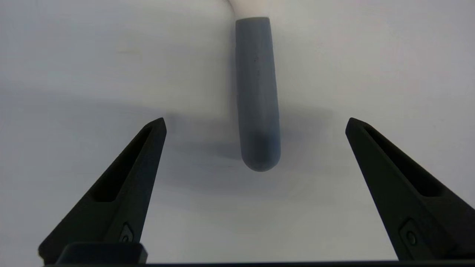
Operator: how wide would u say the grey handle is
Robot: About 22 mm
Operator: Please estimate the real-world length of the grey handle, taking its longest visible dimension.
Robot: About 85 mm
